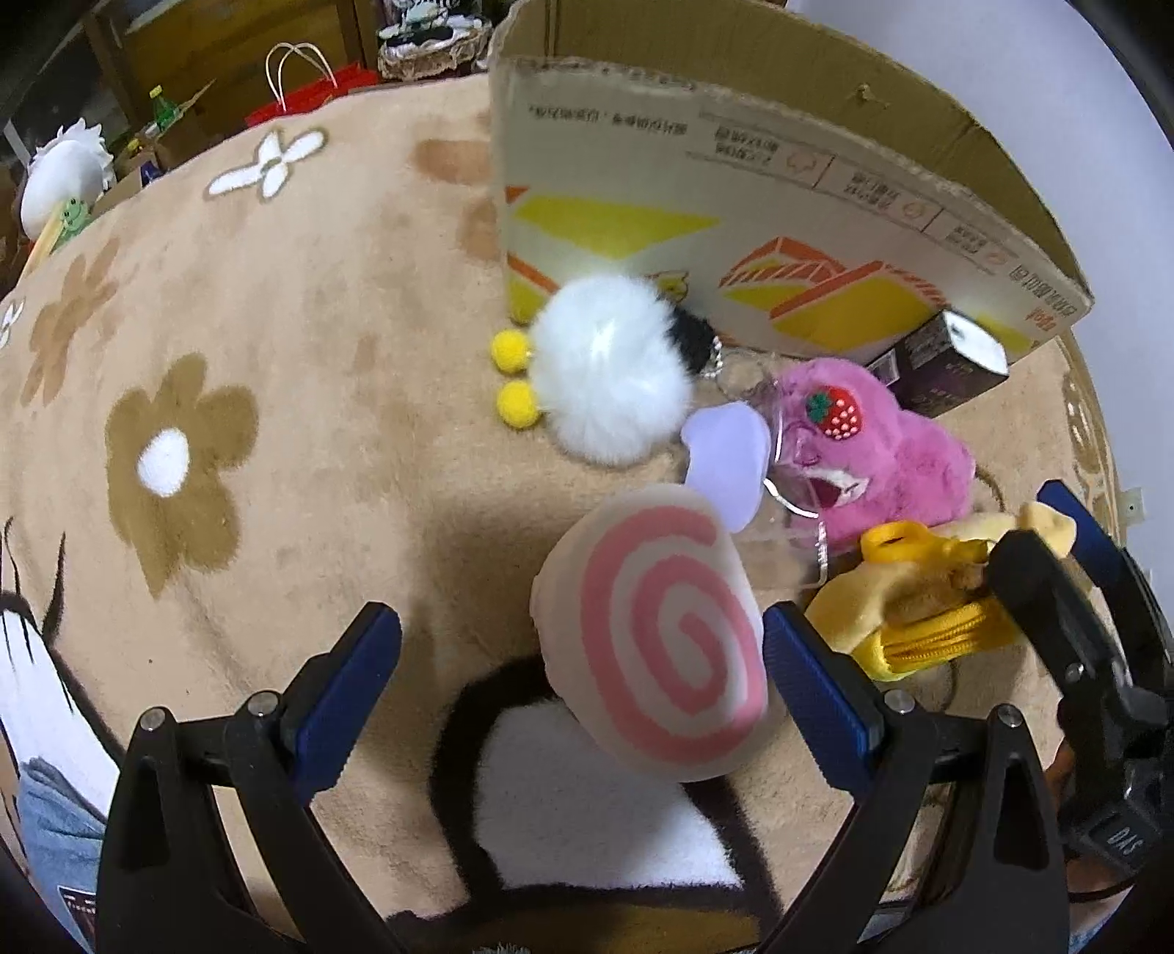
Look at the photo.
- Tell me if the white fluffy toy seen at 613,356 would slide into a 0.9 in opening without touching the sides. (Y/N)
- N
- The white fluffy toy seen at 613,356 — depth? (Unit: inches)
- Depth: 5 in.
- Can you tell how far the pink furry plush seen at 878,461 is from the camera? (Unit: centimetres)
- 13 cm or so.
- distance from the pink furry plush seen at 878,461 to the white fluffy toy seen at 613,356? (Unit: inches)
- Best guess: 4 in.
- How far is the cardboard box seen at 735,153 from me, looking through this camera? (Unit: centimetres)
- The camera is 8 cm from the cardboard box seen at 735,153.
